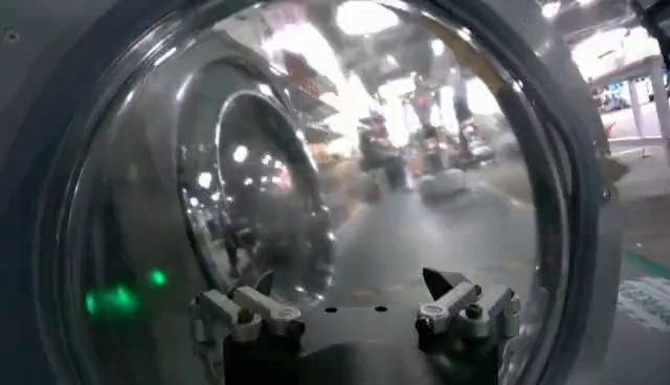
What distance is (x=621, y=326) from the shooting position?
94.5cm
